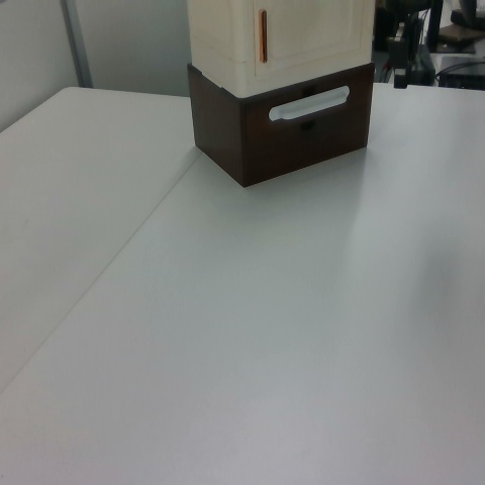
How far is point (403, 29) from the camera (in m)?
0.958
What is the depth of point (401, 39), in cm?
95.1
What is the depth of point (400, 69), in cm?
101.7
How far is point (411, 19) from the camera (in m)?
0.957
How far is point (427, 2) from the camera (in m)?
0.946
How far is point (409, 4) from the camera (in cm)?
94.5
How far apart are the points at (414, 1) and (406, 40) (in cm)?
5.9
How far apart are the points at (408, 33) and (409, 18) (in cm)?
2.4
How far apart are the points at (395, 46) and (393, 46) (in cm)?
0.3
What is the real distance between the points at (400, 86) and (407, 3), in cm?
14.1
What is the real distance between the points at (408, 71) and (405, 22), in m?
0.086
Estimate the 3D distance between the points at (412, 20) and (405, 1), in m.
0.034
